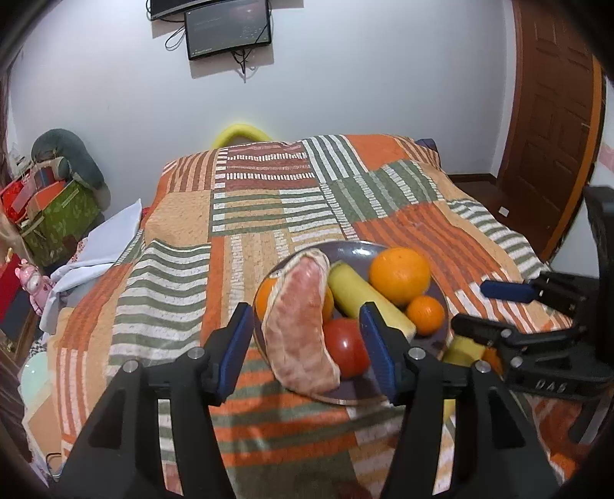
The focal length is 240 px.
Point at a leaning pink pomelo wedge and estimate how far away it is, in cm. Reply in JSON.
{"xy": [303, 326], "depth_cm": 14.8}
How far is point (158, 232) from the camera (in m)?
0.310
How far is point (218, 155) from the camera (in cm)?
45.9
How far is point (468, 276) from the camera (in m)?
0.244
